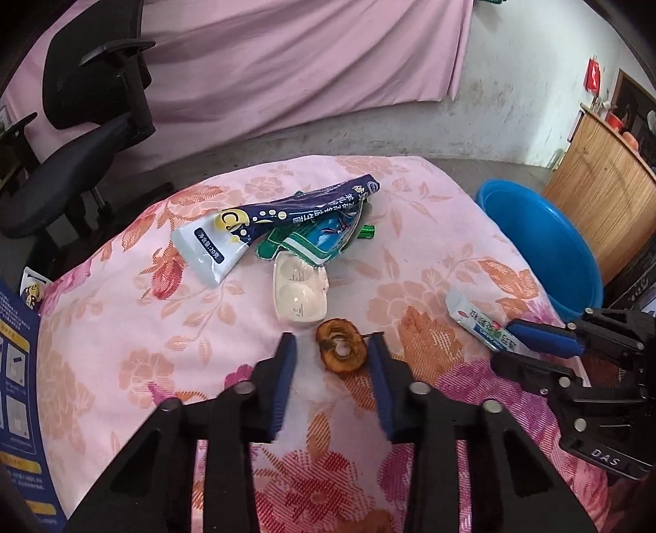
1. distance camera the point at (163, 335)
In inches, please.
That's 4.6 inches.
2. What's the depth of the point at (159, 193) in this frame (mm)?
Roughly 821 millimeters.
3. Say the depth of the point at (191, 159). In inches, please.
Close to 33.0 inches.
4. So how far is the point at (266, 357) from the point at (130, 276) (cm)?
About 12.2 centimeters apart.
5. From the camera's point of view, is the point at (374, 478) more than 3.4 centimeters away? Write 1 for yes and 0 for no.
1
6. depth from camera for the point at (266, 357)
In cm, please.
11.7 centimeters.
